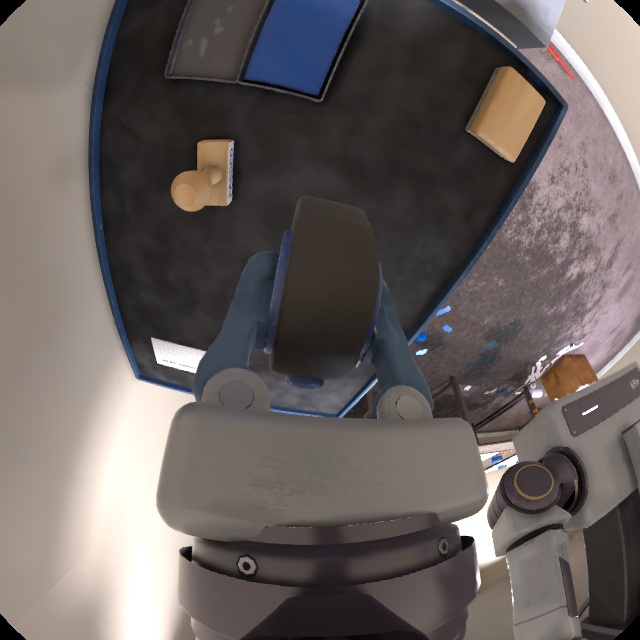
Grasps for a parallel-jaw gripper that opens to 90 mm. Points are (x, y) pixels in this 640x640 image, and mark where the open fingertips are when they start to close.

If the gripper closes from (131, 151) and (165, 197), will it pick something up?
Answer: No

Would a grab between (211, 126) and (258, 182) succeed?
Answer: No

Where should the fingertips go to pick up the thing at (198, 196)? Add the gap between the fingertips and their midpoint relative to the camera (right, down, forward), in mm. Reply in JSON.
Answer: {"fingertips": [[184, 156], [221, 207]], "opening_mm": 54, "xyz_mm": [-91, -108, 171]}

